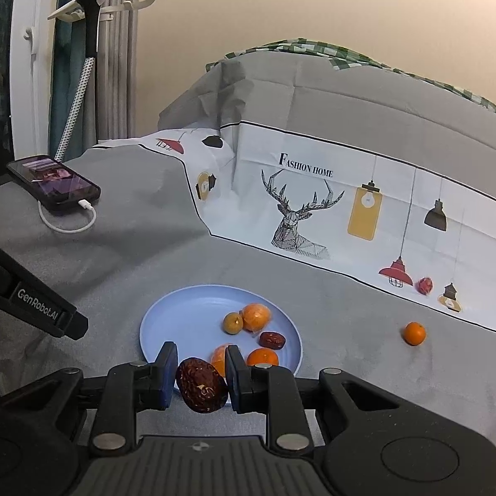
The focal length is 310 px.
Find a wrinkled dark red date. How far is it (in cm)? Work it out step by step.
Position in the image: (201, 390)
Opposite edges: (180, 393), (221, 376)
Apparent span = √((221 - 180)² + (393 - 376)²) = 44 px
Physical span ≈ 1.8 cm
Distance from the camera = focal length × physical span / apparent span = 310 × 1.8 / 44 = 12.7 cm
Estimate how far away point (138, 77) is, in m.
0.97
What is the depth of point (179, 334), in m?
0.39
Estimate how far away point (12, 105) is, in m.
0.84
